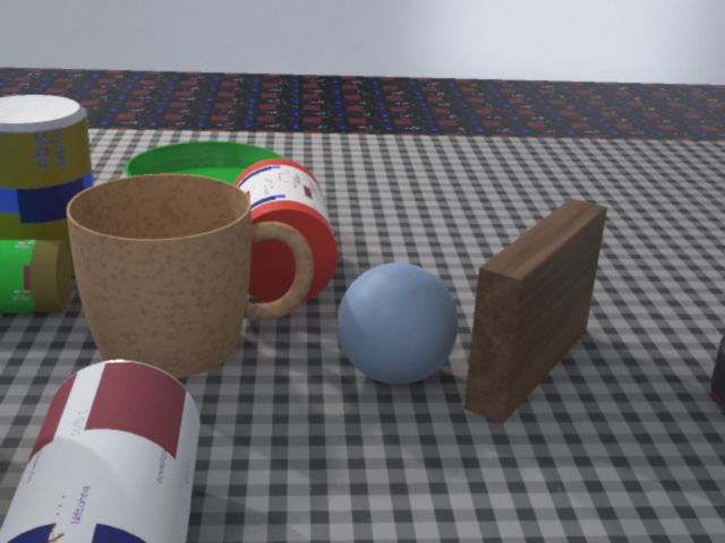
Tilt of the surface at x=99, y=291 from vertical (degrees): 3
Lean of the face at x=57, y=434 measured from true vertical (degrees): 59
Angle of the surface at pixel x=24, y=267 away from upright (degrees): 40
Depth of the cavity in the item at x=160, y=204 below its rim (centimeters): 8
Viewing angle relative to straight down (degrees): 64
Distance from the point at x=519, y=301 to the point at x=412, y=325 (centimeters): 6
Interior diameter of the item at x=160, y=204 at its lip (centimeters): 10
